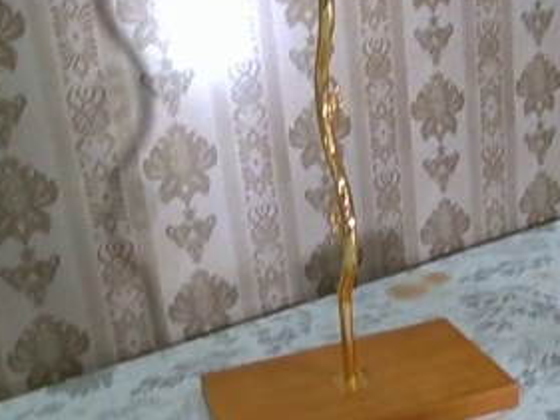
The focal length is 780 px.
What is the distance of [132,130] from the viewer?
2.166ft

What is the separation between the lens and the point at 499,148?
85.0cm

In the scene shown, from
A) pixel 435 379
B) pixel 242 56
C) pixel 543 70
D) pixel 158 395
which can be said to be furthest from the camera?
pixel 543 70

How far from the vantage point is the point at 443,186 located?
2.710ft

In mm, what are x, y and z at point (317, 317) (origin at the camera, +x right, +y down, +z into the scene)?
(36, 100, 724)

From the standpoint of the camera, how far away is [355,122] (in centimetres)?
75.9

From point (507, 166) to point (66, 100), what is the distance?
487mm

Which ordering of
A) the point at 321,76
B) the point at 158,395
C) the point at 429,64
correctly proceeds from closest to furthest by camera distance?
1. the point at 321,76
2. the point at 158,395
3. the point at 429,64

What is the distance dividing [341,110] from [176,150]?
0.557 feet

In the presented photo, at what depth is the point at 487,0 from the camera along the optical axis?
2.620 ft

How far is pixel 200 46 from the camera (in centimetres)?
67.2

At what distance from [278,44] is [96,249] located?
0.795ft

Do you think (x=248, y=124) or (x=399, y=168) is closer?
(x=248, y=124)

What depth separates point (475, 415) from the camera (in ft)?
1.783

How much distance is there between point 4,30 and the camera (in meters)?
0.599

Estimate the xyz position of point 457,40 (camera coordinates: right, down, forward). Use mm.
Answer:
(183, -175, 793)

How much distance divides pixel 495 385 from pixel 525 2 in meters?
0.456

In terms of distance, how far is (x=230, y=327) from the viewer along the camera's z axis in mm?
742

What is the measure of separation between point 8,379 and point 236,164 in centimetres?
26.7

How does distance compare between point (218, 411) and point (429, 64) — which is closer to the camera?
point (218, 411)

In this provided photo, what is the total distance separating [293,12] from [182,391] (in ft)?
1.133

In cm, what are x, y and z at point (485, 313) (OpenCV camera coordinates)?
(18.5, 9.3, 69.3)

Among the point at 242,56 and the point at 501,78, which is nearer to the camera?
the point at 242,56
